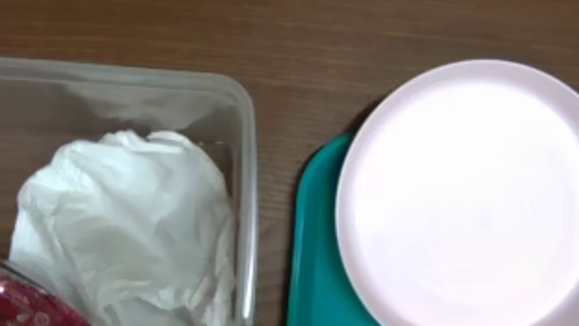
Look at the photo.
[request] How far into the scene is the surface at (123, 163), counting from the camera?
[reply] 36.2 centimeters.
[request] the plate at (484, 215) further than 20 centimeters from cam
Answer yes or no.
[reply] Yes.
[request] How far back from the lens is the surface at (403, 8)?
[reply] 42.0 centimeters.
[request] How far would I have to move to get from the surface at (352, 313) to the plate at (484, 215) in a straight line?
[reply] 10.6 centimeters.
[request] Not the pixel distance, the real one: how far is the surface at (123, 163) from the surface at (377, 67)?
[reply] 17.5 centimeters.
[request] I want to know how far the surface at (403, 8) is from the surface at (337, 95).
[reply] 7.9 centimeters.
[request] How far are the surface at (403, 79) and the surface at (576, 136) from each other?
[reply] 11.8 centimeters.
